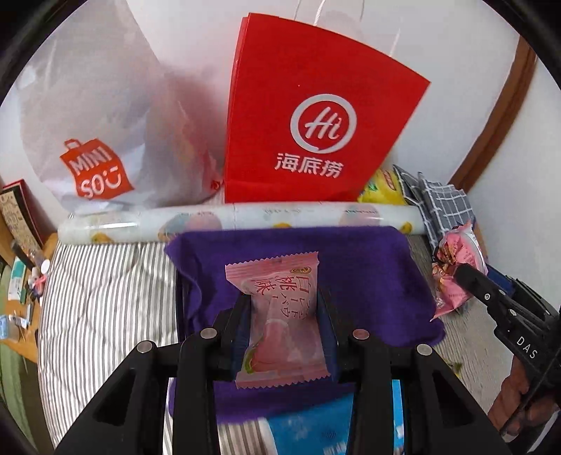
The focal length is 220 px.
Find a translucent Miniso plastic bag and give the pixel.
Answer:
(105, 133)

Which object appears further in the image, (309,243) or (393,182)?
(393,182)

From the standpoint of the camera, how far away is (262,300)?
10.7 cm

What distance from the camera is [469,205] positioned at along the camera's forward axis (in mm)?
429

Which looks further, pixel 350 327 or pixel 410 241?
pixel 410 241

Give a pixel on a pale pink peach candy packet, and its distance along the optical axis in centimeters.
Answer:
(279, 322), 10.3 centimeters

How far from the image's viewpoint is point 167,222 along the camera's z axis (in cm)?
23.0

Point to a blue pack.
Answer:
[309,431]

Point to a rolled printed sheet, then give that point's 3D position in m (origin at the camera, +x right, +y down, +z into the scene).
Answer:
[245,221], at (-0.047, -0.021, 0.261)

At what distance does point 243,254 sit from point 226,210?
0.192 feet

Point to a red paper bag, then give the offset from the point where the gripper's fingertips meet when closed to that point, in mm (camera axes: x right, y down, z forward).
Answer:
(316, 116), offset (37, -179, 92)

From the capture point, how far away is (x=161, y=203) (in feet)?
0.790

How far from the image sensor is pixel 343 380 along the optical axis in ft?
0.208

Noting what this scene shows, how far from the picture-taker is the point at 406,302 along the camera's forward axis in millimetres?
280

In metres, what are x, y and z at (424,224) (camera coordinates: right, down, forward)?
(0.285, -0.028, 0.373)

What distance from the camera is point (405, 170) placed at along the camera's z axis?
1.582 feet

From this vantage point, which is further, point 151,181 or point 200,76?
point 200,76

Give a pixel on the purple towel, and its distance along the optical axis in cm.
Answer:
[368, 273], 30.2 cm

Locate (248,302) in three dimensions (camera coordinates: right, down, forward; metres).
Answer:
(-0.018, 0.032, 0.103)

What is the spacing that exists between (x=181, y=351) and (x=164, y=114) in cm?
22.6

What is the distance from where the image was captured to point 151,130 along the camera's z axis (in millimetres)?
165

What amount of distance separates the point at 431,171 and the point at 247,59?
582 millimetres

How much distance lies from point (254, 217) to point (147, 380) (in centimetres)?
22.8
